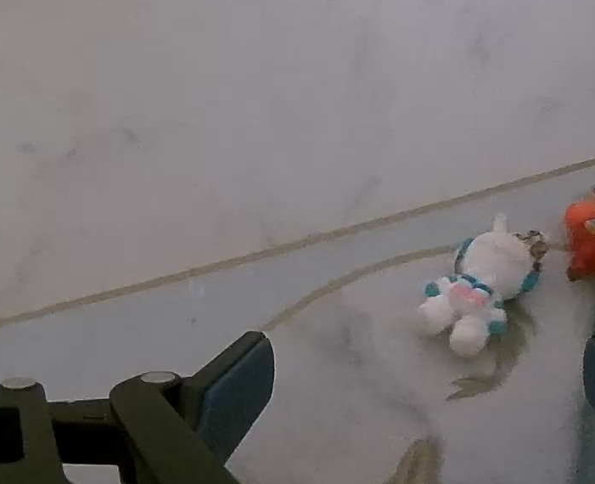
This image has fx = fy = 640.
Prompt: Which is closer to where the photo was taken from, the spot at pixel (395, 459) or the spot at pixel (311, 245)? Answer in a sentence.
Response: Checking the spot at pixel (395, 459) against the spot at pixel (311, 245), the one with less depth is the spot at pixel (395, 459).

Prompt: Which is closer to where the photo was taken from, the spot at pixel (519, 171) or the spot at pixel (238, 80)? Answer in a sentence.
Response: Checking the spot at pixel (519, 171) against the spot at pixel (238, 80), the one with less depth is the spot at pixel (519, 171).

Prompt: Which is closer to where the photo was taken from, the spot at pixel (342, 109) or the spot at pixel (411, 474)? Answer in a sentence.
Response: Checking the spot at pixel (342, 109) against the spot at pixel (411, 474), the one with less depth is the spot at pixel (411, 474).

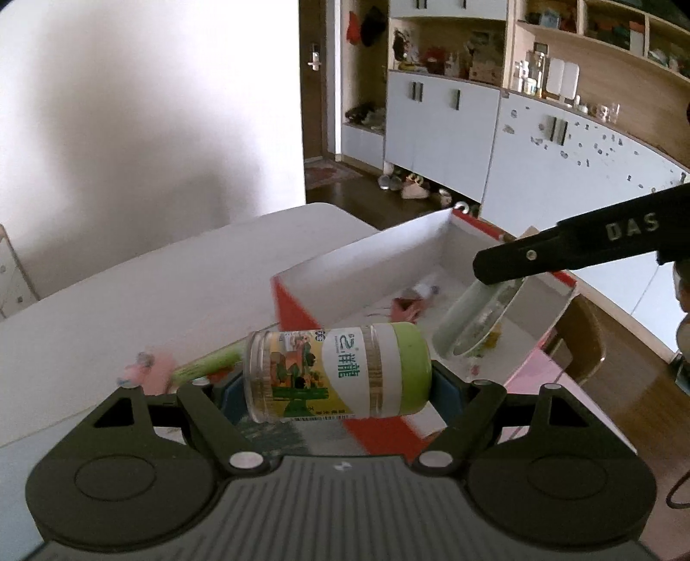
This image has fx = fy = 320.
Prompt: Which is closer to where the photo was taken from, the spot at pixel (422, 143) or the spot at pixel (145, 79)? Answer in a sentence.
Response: Checking the spot at pixel (422, 143) against the spot at pixel (145, 79), the one with less depth is the spot at pixel (145, 79).

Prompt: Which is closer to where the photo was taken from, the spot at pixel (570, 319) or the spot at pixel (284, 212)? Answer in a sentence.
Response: Checking the spot at pixel (570, 319) against the spot at pixel (284, 212), the one with less depth is the spot at pixel (570, 319).

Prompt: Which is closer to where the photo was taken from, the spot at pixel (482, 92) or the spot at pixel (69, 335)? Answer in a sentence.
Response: Checking the spot at pixel (482, 92) against the spot at pixel (69, 335), the one with less depth is the spot at pixel (69, 335).

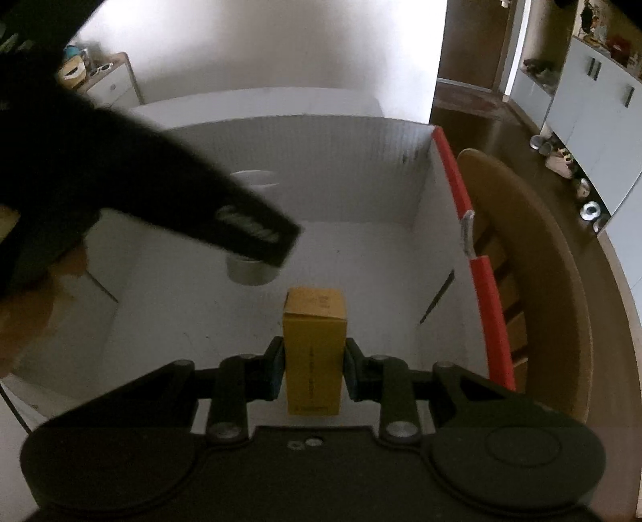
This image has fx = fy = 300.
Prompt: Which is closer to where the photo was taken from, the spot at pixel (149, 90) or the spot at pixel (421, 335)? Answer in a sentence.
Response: Checking the spot at pixel (149, 90) against the spot at pixel (421, 335), the one with less depth is the spot at pixel (421, 335).

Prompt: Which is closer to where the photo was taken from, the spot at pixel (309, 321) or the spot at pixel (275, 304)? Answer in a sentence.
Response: Checking the spot at pixel (309, 321) against the spot at pixel (275, 304), the one with less depth is the spot at pixel (309, 321).

